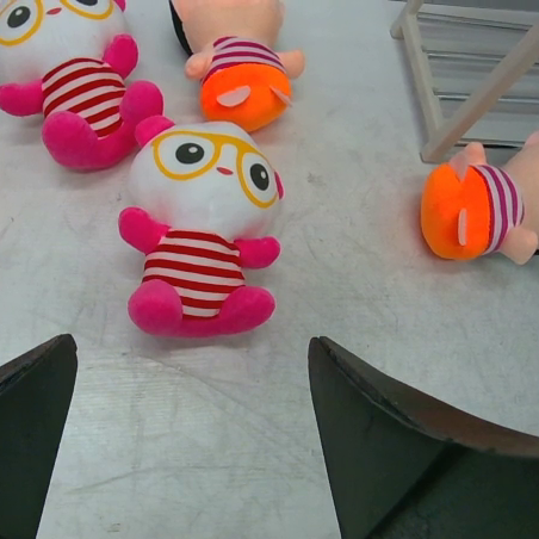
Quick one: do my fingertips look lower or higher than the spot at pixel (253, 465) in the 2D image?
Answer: higher
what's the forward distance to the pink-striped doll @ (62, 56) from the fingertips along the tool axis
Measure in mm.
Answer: 321
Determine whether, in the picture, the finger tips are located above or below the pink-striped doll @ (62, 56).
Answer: below
